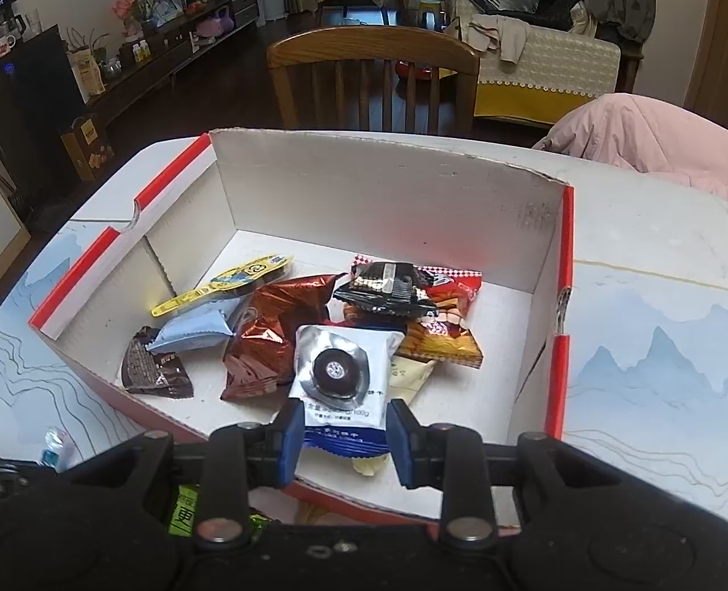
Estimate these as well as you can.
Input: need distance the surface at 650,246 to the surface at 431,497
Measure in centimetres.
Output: roughly 32.3 centimetres
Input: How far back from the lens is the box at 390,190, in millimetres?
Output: roughly 299 millimetres
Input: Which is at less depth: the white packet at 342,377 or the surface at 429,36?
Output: the white packet at 342,377
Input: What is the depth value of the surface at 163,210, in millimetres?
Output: roughly 278 millimetres
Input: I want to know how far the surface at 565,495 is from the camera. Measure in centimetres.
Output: roughly 6.1 centimetres
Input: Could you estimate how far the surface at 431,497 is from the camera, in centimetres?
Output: roughly 22.6 centimetres
